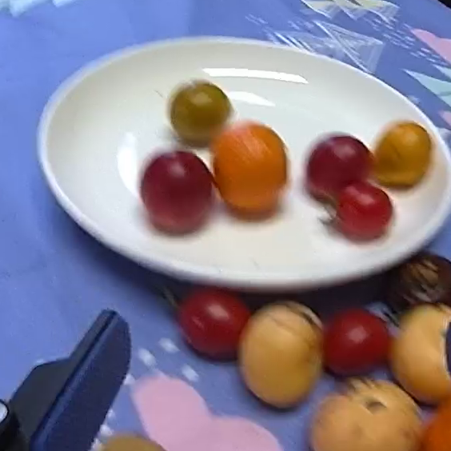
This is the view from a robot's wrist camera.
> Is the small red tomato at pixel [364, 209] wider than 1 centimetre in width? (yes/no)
yes
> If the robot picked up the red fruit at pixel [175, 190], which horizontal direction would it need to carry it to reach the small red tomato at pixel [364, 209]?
right
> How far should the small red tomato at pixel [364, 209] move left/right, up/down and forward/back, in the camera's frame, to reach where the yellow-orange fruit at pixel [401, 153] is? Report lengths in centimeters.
right 2.9, up 3.2, forward 3.9
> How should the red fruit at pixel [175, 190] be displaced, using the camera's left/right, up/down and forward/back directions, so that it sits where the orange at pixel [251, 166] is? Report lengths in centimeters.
right 3.6, up 1.2, forward 1.5
